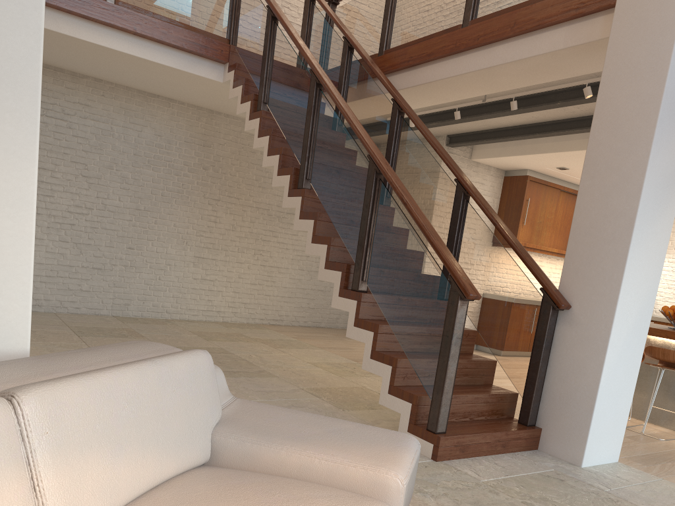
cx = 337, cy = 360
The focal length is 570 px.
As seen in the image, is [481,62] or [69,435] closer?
[69,435]

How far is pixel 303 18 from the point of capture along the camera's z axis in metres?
6.69

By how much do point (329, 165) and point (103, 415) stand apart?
3616 mm

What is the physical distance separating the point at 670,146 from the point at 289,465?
3229 millimetres

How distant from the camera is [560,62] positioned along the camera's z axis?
176 inches

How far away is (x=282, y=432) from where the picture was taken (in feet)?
6.81

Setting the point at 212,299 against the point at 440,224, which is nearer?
the point at 440,224

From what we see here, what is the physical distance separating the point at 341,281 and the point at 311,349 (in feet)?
9.07

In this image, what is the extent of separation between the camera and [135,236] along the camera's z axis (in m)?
7.53

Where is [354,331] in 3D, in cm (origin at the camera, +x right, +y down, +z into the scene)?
(12, -21, 425)

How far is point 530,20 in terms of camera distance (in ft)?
14.4

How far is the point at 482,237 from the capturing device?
4472mm

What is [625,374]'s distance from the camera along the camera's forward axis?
3871 mm

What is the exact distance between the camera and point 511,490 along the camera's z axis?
3223 mm

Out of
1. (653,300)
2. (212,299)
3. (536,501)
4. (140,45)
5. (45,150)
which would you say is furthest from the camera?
(212,299)

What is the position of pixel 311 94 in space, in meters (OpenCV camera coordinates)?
(-0.22, -2.23, 4.81)

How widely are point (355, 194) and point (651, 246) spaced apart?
2.06 m

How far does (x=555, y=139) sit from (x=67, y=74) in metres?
5.95

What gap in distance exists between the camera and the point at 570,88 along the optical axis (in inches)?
215

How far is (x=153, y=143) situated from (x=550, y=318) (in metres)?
5.74

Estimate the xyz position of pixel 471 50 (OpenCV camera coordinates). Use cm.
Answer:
(115, -267, 494)

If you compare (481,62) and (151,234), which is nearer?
(481,62)

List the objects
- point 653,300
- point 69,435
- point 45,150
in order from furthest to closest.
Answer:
point 45,150, point 653,300, point 69,435
